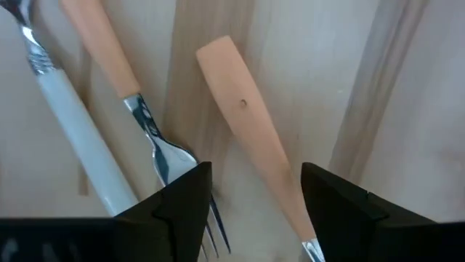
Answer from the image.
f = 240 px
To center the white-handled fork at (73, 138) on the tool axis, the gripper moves 9.6 cm to the left and 1.0 cm up.
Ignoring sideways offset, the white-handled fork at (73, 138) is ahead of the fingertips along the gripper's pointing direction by 1.8 cm.
